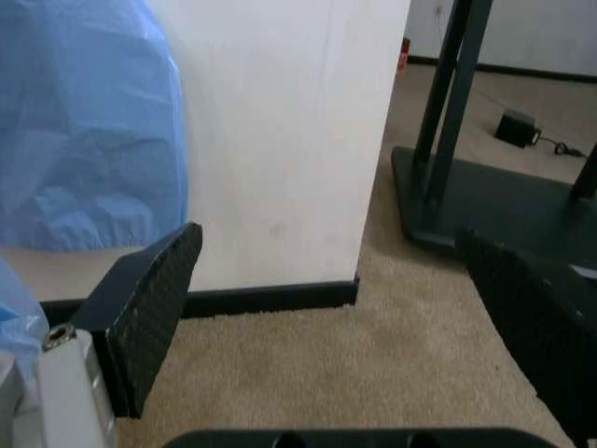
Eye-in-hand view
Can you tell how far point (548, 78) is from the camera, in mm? 2634
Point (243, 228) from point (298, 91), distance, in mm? 201
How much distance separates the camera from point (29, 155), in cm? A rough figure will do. 38
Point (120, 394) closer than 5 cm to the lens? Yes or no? no
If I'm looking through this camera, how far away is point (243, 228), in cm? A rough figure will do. 54
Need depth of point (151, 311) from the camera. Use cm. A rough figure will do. 8
